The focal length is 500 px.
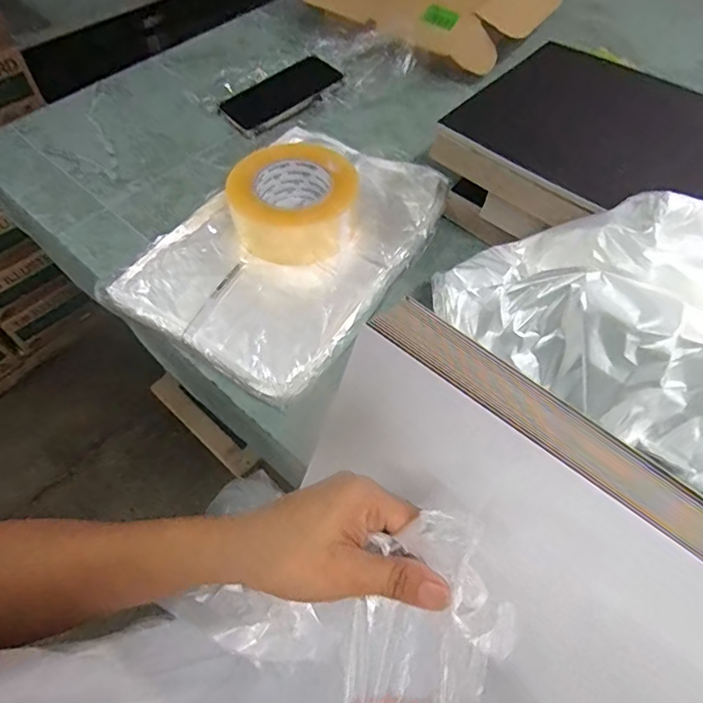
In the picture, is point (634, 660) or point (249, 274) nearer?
point (634, 660)

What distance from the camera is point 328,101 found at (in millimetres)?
693

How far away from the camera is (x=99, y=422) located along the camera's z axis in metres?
1.393

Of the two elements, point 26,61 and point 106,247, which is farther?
point 26,61

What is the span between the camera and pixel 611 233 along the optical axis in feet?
1.326

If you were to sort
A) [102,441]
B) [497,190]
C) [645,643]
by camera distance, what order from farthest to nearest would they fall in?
1. [102,441]
2. [497,190]
3. [645,643]

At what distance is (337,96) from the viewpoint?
69.5 centimetres

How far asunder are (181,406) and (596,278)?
0.992 metres

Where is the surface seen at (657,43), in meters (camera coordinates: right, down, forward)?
(0.504, -0.506, 0.821)

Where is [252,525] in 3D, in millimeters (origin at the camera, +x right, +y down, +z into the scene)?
(-51, 90, 258)

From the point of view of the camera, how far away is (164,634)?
338 millimetres

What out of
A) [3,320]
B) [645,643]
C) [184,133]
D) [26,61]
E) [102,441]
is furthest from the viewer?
[102,441]

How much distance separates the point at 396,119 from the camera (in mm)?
678

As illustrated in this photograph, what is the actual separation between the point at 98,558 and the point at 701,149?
0.668 meters

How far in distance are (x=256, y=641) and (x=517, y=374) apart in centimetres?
22.8

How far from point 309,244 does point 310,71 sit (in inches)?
13.81

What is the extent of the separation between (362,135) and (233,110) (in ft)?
0.593

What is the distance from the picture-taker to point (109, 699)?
0.261 metres

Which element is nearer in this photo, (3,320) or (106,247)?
(106,247)

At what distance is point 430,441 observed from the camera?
281 mm

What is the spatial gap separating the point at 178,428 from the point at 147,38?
0.996 m

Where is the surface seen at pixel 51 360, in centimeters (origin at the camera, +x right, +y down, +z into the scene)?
(-87.9, 2.6, 146.3)

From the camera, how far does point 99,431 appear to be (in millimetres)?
1395
